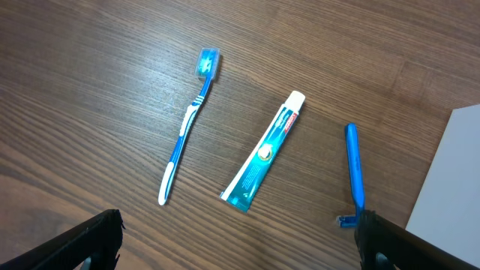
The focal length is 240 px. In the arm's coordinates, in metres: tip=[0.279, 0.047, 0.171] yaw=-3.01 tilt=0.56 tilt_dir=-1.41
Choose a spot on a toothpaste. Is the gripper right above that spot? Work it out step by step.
Toothpaste: at (238, 193)
Going straight down, the gripper lands at: (242, 182)
Offset right in the image ≈ -0.004 m
Offset up in the image ≈ -0.013 m
Image right, in the arm's axes = (cos(yaw), sin(yaw)) = (cos(-3.01), sin(-3.01)) = (-0.991, -0.131)
Image up, in the arm's axes = (-sin(yaw), cos(yaw)) = (0.131, -0.991)
Move = offset right × image right + offset up × image up = -0.004 × (-0.991, -0.131) + (-0.013) × (0.131, -0.991) = (0.002, 0.013) m
Goal = tip + move = (0.279, 0.047) + (0.002, 0.013) = (0.281, 0.060) m
Length of the move = √(0.002² + 0.013²) = 0.013 m
Lined up (within 0.02 m)? 0.013 < 0.02, so yes
